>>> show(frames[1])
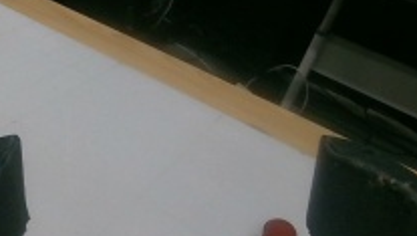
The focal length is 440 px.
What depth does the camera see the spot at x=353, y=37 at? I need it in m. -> approx. 1.67 metres
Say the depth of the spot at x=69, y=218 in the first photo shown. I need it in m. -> approx. 0.27 metres
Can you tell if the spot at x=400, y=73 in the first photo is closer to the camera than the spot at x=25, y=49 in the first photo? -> no
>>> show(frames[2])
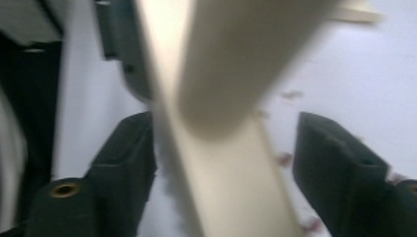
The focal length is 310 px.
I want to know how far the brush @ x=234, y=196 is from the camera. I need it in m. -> approx. 0.08 metres
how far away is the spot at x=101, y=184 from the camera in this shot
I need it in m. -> approx. 0.07 metres
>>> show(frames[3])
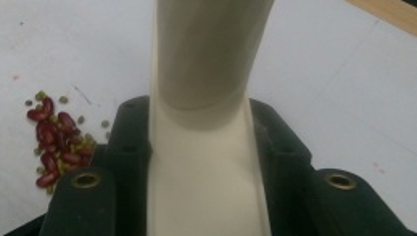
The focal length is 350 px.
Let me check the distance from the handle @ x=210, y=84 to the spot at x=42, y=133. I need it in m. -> approx. 0.17 metres
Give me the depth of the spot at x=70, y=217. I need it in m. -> approx. 0.06 metres
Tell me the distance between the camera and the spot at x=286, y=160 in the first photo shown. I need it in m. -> approx. 0.40 metres
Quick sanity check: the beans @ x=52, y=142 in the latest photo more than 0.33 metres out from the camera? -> no
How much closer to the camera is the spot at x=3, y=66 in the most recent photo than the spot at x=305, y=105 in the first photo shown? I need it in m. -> 1.57 metres
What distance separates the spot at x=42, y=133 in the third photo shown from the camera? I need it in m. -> approx. 0.22 metres
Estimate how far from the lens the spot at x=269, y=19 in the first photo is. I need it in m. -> approx. 1.82 metres
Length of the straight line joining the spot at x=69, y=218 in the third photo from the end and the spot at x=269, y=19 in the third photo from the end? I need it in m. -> approx. 1.65 metres
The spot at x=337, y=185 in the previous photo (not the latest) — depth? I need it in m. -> approx. 0.08 metres
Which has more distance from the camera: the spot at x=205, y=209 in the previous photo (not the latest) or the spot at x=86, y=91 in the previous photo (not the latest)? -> the spot at x=86, y=91 in the previous photo (not the latest)
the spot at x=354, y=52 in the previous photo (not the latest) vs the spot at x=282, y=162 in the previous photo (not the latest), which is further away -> the spot at x=354, y=52 in the previous photo (not the latest)
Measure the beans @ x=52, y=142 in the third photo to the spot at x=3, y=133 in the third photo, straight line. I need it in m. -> approx. 0.03 metres
